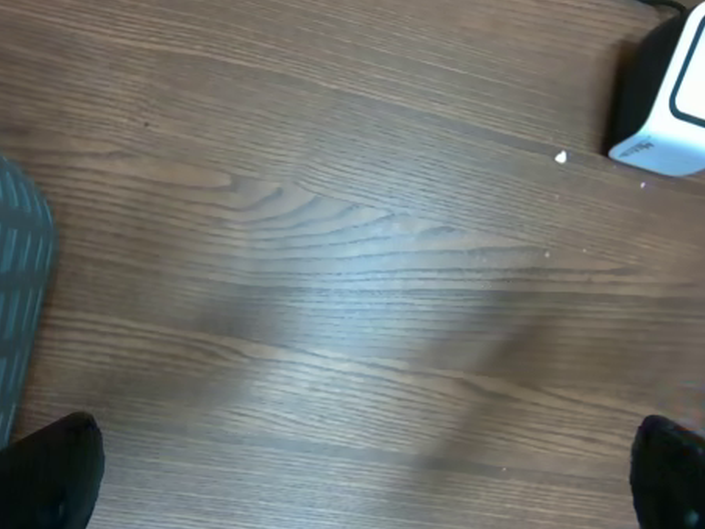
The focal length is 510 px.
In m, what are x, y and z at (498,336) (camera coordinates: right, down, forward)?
(0.126, 0.062, 0.435)

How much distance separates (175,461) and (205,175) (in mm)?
217

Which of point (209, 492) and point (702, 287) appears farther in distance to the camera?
point (702, 287)

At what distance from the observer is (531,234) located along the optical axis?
44.5 cm

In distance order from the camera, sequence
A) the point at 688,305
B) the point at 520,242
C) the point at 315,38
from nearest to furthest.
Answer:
1. the point at 315,38
2. the point at 520,242
3. the point at 688,305

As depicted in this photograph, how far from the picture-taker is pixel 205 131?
1.292 feet

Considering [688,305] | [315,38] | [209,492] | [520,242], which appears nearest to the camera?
[209,492]

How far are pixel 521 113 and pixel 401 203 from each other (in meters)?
0.141

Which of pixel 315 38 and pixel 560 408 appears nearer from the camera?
pixel 315 38

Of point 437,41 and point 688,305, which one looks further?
point 688,305

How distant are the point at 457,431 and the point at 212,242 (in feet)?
0.831

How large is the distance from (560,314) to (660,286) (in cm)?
11.0

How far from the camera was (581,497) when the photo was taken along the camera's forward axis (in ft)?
1.459

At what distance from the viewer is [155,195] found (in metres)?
0.384

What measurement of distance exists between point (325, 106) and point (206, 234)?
0.460 feet

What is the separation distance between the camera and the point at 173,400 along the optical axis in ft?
1.250

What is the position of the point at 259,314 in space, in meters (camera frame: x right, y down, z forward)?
(-0.072, 0.039, 0.396)

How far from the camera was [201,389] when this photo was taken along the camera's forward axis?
38.5 cm

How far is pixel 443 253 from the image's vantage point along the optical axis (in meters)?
0.428

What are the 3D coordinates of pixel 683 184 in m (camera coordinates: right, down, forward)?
(0.320, -0.077, 0.479)

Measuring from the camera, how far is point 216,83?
1.303 ft

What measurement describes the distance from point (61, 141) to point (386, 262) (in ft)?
0.857

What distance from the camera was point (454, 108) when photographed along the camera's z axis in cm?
43.6
